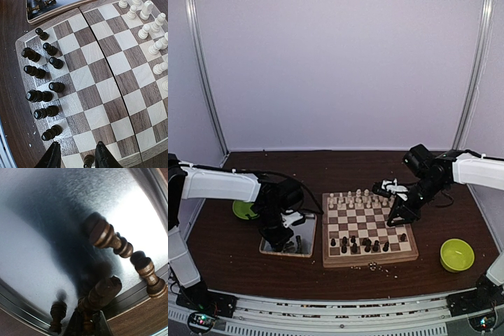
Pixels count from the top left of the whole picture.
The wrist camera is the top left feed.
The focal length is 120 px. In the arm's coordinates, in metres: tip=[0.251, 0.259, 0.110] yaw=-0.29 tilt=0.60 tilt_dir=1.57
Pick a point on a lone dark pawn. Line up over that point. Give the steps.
Lone dark pawn: pixel (88, 162)
Going straight down, the gripper lands at: (87, 128)
Gap right in the picture: about 0.004 m
Gap up in the picture: about -0.048 m
Picture right, in the arm's axes = (cos(yaw), sin(yaw)) = (cos(-0.29), sin(-0.29)) = (0.958, -0.286)
Picture up, in the arm's axes = (-sin(yaw), cos(yaw)) = (0.286, 0.958)
Move = gap right * picture right + gap up * picture up = 0.004 * (0.958, -0.286) + (-0.048) * (0.286, 0.958) = (-0.010, -0.047) m
Goal = tip + move = (0.251, 0.259) + (-0.010, -0.047) = (0.241, 0.212) m
Length of the move = sqrt((-0.010)^2 + (-0.047)^2) = 0.048 m
Lined up already (within 0.02 m)? 0.048 >= 0.02, so no
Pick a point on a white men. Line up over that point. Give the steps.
White men: pixel (164, 44)
Going straight down, the gripper lands at: (87, 128)
Gap right in the picture: about 0.125 m
Gap up in the picture: about 0.117 m
Picture right, in the arm's axes = (cos(yaw), sin(yaw)) = (cos(-0.29), sin(-0.29)) = (0.958, -0.286)
Picture up, in the arm's axes = (-sin(yaw), cos(yaw)) = (0.286, 0.958)
Move = gap right * picture right + gap up * picture up = 0.125 * (0.958, -0.286) + 0.117 * (0.286, 0.958) = (0.153, 0.076) m
Goal = tip + move = (0.251, 0.259) + (0.153, 0.076) = (0.404, 0.335) m
Length of the move = sqrt(0.153^2 + 0.076^2) = 0.171 m
Lined up already (within 0.02 m)? 0.171 >= 0.02, so no
